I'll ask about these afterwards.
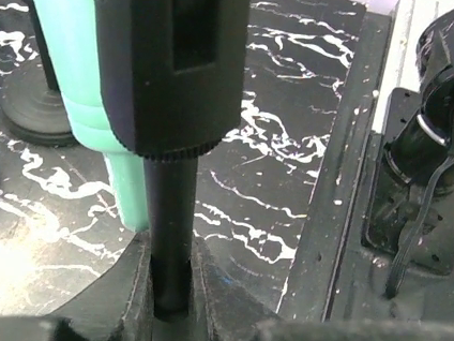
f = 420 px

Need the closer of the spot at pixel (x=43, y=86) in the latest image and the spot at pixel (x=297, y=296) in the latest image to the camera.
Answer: the spot at pixel (x=297, y=296) in the latest image
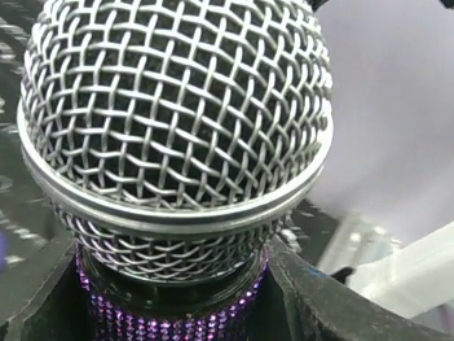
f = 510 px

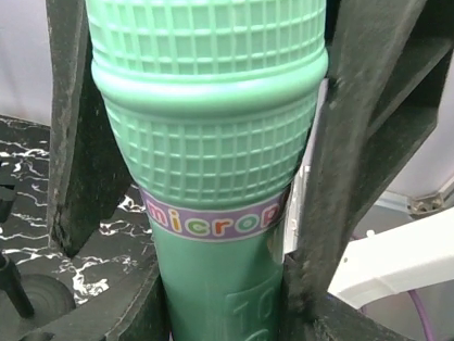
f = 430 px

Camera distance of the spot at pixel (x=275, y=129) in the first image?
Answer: about 408 mm
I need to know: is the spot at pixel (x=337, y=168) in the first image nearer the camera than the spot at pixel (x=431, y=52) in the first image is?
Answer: no
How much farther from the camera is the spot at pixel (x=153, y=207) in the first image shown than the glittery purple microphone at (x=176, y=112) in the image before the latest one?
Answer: 32 mm
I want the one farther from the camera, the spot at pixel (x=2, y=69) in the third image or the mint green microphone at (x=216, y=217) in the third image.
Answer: the spot at pixel (x=2, y=69) in the third image
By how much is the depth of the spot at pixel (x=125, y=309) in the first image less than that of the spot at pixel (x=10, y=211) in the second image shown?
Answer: 554 mm
